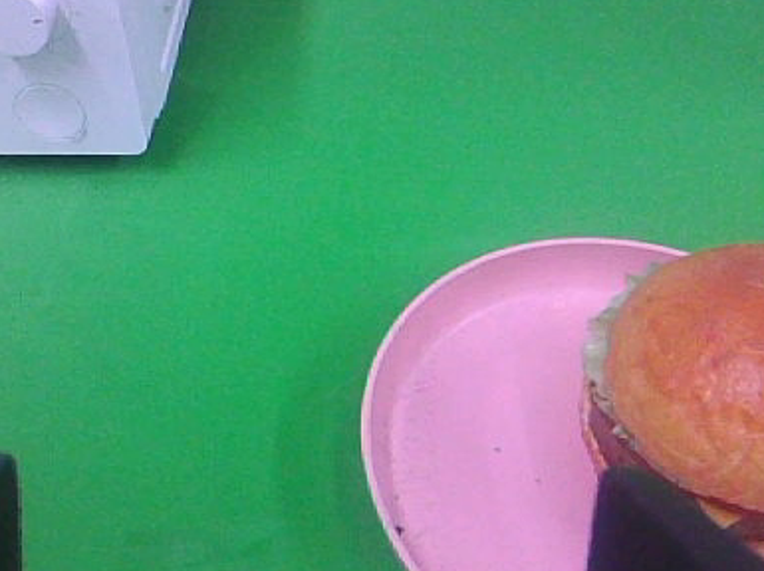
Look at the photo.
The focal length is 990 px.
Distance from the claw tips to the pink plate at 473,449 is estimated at 0.297 m.
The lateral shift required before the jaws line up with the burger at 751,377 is 0.139 m right.
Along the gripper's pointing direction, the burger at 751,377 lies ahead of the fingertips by 0.173 m.
